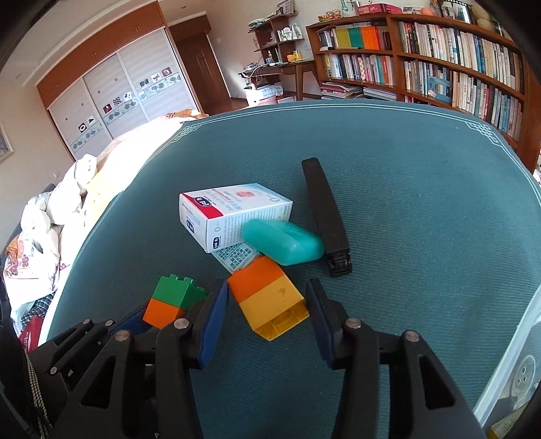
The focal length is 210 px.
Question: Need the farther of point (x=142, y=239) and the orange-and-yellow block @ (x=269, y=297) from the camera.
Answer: point (x=142, y=239)

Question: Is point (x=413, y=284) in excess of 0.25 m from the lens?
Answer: No

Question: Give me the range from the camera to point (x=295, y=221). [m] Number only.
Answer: 0.171

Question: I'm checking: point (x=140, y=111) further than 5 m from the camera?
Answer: No

